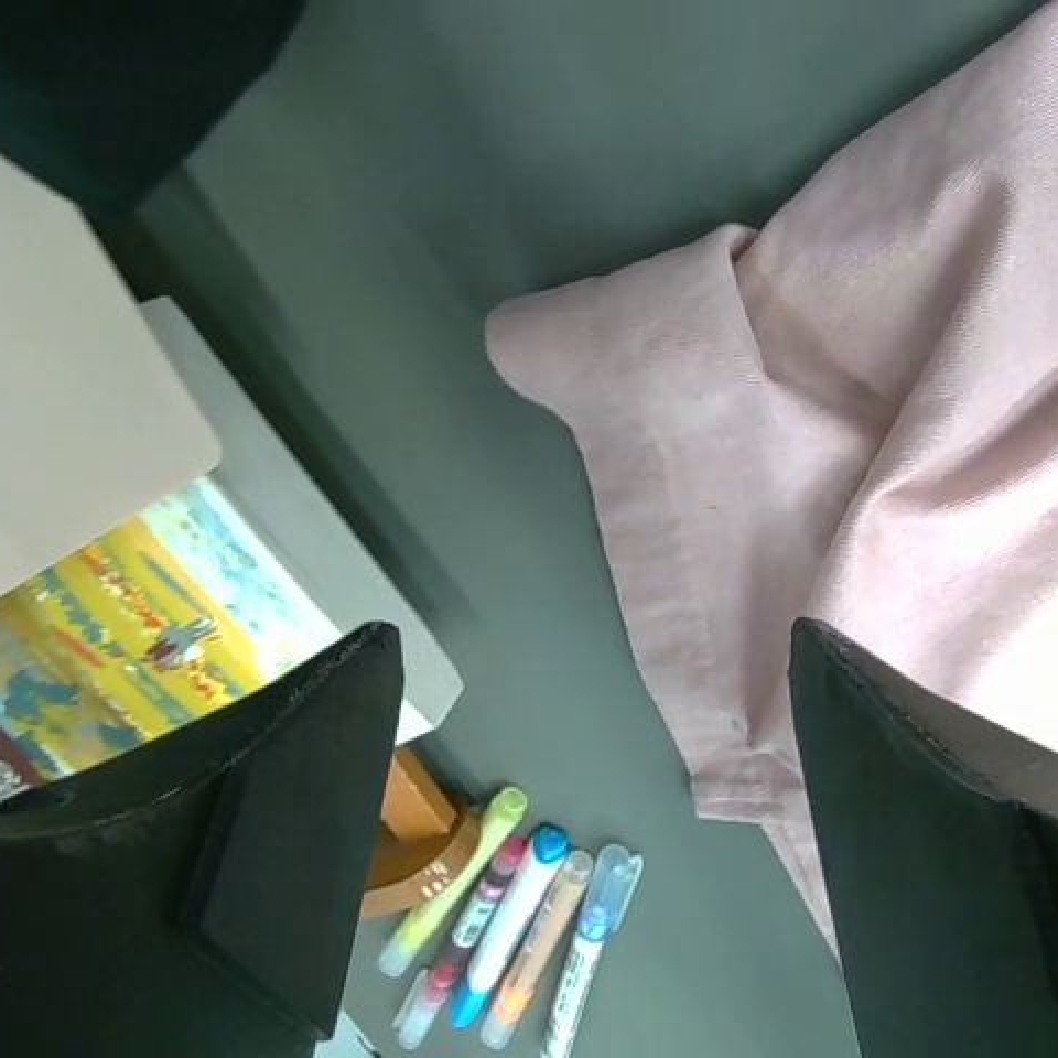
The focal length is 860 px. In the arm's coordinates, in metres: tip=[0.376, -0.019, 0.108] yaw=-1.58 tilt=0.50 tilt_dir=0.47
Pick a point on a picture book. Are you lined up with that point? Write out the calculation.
Picture book: at (113, 616)
Spot straight below the gripper: (677, 471)
Gap right in the image ≈ -0.147 m
Gap up in the image ≈ -0.037 m
Image right, in the arm's axes = (cos(yaw), sin(yaw)) = (cos(-1.58), sin(-1.58)) = (-0.009, -1.000)
Image up, in the arm's axes = (-sin(yaw), cos(yaw)) = (1.000, -0.009)
Move = gap right × image right + gap up × image up = -0.147 × (-0.009, -1.000) + (-0.037) × (1.000, -0.009) = (-0.036, 0.147) m
Goal = tip + move = (0.376, -0.019) + (-0.036, 0.147) = (0.340, 0.128) m
Distance to move = √((-0.036)² + 0.147²) = 0.151 m
Lined up (within 0.02 m)? 0.151 ≥ 0.02, so no
